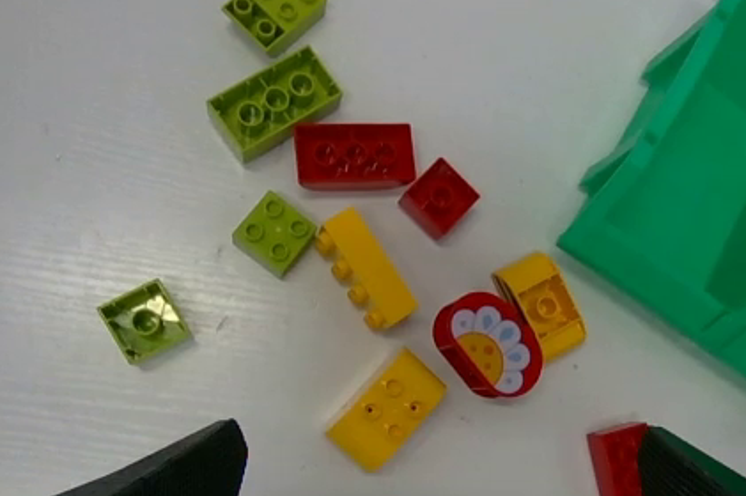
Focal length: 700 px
(1) Tell me how long the yellow brick at pixel column 403, row 394 is, end to end.
Solution: 5.9 cm.
